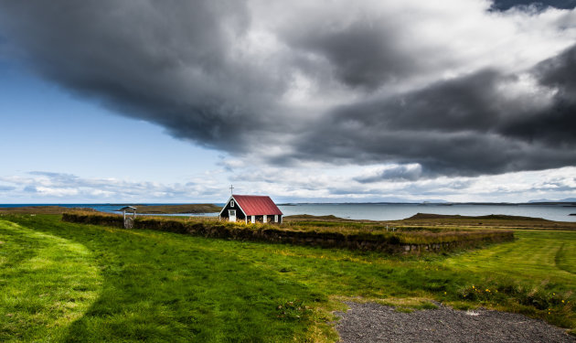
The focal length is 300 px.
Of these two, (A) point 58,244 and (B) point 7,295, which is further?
(A) point 58,244

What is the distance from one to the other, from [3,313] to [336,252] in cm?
1915

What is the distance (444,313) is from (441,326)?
4.75 ft

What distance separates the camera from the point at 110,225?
41000mm

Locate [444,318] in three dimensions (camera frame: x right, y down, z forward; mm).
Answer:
(4592, 4311, 8805)

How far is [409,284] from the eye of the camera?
511 inches

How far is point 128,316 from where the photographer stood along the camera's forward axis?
7488mm

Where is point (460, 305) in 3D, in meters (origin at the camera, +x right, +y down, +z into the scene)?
(5.78, 4.51, 10.09)

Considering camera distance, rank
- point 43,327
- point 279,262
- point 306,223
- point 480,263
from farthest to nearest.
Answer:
point 306,223 > point 480,263 > point 279,262 > point 43,327

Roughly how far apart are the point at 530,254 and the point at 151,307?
29668 mm

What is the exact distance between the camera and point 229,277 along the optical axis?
12438 millimetres

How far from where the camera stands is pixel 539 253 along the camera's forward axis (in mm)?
25719

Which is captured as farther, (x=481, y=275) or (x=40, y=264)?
(x=481, y=275)

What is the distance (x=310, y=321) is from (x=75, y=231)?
77.9ft

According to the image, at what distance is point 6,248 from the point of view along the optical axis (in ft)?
42.0

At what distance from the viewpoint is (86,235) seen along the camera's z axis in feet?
73.6

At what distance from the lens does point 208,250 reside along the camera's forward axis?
2006 cm

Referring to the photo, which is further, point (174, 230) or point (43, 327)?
point (174, 230)

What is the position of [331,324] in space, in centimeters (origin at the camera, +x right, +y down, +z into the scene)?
(116, 409, 805)

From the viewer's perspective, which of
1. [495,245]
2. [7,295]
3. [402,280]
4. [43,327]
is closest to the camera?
[43,327]

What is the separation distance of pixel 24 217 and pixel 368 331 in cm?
3988

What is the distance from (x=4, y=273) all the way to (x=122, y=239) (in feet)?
41.1

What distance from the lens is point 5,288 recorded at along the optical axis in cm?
817
